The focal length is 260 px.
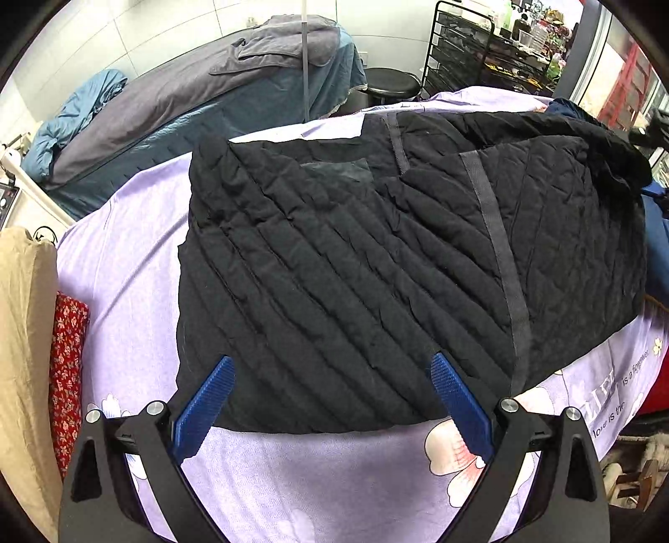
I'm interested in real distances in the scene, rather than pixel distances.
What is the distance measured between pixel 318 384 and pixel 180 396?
10.2 cm

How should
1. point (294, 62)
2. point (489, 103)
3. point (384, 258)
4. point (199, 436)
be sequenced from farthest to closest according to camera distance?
point (294, 62), point (489, 103), point (384, 258), point (199, 436)

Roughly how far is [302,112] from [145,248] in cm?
65.9

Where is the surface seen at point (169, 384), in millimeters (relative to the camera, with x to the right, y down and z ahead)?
(-169, 107, 209)

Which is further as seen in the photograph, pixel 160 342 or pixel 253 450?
pixel 160 342

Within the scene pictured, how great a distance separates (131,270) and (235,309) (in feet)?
0.70

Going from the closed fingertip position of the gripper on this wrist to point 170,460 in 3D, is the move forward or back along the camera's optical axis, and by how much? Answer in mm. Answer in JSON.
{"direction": "back", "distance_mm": 88}

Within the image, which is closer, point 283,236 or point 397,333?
point 397,333

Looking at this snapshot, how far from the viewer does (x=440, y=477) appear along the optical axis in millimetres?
163

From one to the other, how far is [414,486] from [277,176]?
11.83 inches

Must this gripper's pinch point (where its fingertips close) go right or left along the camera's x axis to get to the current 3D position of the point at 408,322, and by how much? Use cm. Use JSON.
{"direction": "right", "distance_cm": 5.2}

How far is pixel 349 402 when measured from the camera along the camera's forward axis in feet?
0.51

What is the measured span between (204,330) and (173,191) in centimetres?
26.5

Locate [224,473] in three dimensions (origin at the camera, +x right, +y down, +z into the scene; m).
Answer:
(-0.102, 0.180, 0.173)

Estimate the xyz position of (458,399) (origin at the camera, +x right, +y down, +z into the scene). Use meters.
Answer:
(0.047, 0.045, 0.080)

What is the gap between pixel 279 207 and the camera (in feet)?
0.68

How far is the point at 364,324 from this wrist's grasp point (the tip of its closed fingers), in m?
0.05

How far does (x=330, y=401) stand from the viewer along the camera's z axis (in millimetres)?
156

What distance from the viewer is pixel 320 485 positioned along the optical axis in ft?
0.56

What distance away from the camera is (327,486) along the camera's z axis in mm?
169

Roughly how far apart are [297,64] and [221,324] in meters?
0.71

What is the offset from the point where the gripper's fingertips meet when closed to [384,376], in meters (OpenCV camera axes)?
(0.034, 0.029, 0.029)

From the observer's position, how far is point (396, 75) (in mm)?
860

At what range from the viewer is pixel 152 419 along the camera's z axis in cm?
5.6

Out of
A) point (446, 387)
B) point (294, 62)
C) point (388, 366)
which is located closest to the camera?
point (446, 387)

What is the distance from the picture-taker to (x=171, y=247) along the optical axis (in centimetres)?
27.4

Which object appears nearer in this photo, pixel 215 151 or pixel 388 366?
pixel 388 366
